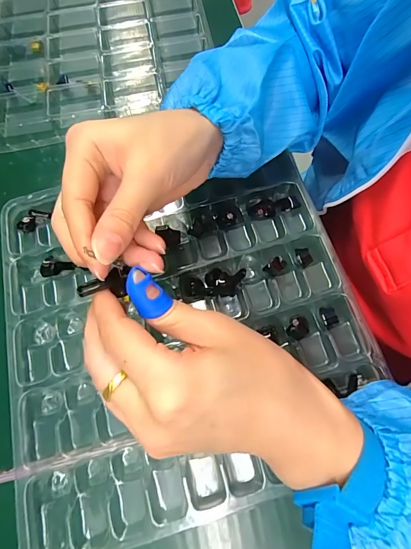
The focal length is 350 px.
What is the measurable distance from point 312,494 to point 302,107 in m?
0.231

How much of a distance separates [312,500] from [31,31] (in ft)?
1.660

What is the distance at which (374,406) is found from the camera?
228 millimetres

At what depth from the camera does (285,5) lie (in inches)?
11.49

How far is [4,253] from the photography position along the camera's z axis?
0.286 meters

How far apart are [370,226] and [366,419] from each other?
12.1 cm

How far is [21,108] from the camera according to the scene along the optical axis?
34.5cm

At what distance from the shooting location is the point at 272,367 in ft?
0.585

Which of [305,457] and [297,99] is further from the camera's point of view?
[297,99]

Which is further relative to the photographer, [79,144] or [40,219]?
[40,219]

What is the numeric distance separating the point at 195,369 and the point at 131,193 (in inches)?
3.60

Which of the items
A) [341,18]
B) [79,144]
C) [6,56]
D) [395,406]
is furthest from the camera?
[6,56]

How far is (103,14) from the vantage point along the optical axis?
36.1 cm

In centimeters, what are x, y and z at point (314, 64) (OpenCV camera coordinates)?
(9.4, -18.1, 27.1)

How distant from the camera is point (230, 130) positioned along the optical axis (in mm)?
206

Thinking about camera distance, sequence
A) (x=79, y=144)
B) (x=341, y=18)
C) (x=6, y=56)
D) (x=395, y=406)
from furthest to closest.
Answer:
(x=6, y=56), (x=341, y=18), (x=395, y=406), (x=79, y=144)

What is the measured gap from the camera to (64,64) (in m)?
0.340

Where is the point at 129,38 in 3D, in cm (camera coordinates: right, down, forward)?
(-8.9, -27.7, 36.2)

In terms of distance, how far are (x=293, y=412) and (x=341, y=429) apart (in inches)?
1.17

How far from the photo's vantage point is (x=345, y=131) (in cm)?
30.3

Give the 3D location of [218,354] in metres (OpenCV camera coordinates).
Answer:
(0.006, 0.033, 0.169)

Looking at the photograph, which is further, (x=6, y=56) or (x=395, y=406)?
(x=6, y=56)

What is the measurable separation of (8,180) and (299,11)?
12.35 inches
